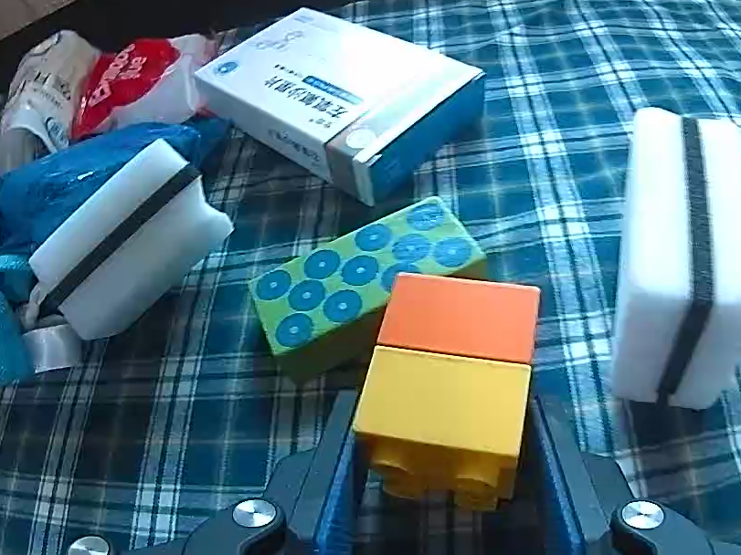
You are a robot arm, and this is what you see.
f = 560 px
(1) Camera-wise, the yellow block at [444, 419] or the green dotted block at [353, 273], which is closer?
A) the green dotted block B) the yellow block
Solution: B) the yellow block
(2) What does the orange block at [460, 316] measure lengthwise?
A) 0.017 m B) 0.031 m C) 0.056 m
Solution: B) 0.031 m
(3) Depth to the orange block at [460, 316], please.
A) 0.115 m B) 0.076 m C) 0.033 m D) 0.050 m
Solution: A) 0.115 m
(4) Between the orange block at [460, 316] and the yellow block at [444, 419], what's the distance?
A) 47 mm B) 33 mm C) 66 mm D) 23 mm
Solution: D) 23 mm
